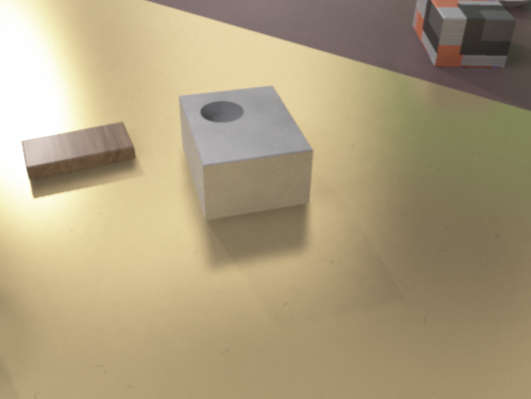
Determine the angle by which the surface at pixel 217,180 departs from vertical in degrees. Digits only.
0
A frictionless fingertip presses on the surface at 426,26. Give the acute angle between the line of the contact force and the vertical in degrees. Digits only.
90
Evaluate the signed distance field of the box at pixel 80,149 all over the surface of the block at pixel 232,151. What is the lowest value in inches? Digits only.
1
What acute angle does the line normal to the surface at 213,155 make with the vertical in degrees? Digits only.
0
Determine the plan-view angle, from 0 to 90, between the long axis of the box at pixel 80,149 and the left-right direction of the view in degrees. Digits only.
23
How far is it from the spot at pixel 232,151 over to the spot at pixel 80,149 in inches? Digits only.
3
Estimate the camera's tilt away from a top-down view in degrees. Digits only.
52
